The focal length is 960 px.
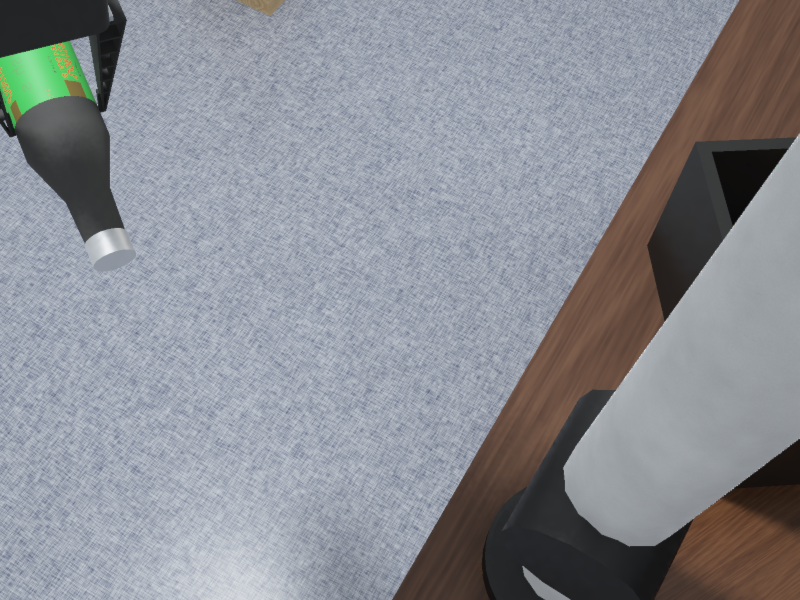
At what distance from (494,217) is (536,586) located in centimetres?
121.5

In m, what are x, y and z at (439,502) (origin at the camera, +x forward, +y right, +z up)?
(1.637, 0.067, -0.344)

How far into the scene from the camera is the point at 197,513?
161.7 centimetres

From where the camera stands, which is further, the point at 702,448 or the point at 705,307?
the point at 702,448

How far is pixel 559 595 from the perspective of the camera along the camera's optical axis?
752 mm

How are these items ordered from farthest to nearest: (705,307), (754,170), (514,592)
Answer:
(754,170), (514,592), (705,307)

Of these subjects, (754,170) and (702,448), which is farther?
(754,170)

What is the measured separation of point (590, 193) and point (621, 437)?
4.914ft

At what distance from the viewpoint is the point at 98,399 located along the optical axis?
1.71m

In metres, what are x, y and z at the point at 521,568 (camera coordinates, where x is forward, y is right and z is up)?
(0.793, 0.100, -0.221)

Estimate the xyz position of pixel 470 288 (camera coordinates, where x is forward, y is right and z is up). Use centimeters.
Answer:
(184.1, 13.5, 2.2)

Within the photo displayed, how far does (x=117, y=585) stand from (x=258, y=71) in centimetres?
110.5

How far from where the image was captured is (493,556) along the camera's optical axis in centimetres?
79.8

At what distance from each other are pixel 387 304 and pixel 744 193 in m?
0.99

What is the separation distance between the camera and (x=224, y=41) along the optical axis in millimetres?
2129

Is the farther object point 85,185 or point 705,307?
point 85,185

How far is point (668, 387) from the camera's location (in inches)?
17.40

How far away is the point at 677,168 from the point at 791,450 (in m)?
0.37

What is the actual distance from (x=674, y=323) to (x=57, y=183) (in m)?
0.44

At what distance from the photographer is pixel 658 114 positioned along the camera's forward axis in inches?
81.05

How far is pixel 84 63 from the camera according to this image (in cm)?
208.8

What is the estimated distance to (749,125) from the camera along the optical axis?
1.07m

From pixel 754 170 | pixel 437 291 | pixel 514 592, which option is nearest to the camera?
pixel 514 592
